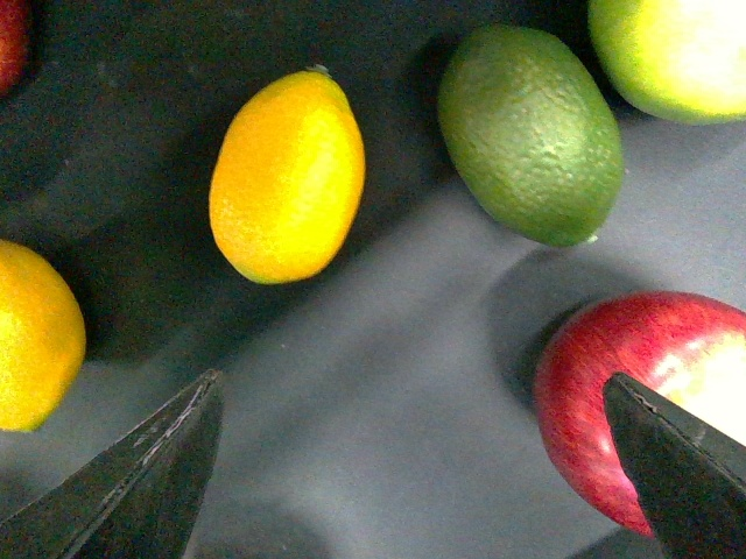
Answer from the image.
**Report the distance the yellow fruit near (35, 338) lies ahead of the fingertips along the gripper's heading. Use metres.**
approx. 0.082 metres

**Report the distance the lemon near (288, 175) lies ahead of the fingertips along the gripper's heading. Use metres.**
approx. 0.085 metres

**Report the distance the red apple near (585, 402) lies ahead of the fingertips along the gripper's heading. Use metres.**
approx. 0.040 metres

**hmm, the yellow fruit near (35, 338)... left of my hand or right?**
left

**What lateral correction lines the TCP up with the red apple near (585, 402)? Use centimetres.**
right 6.4 centimetres

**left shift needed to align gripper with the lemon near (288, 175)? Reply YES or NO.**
YES

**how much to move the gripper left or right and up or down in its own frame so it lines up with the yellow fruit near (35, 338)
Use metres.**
left 0.152 metres, then down 0.048 metres

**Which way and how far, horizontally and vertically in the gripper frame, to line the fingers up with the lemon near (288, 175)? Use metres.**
left 0.038 metres, then up 0.021 metres

